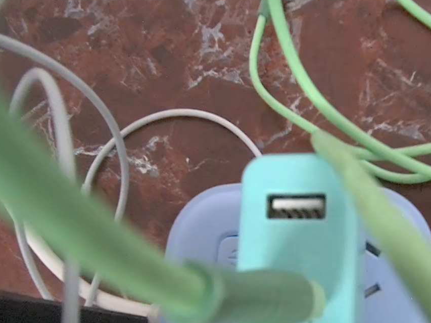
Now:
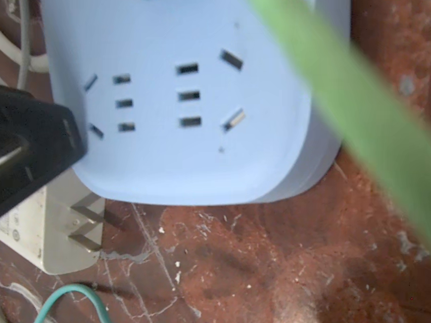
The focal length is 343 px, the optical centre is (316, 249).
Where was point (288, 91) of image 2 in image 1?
out of view
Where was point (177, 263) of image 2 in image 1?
out of view
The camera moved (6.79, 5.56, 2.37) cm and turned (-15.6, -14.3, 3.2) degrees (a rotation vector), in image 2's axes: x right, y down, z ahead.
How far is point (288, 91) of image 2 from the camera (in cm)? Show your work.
Same point in image 1: out of view, so can't triangulate
Depth by eye ≈ 8.3 cm
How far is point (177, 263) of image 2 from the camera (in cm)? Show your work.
Same point in image 1: out of view, so can't triangulate
Depth by eye ≈ 14.9 cm
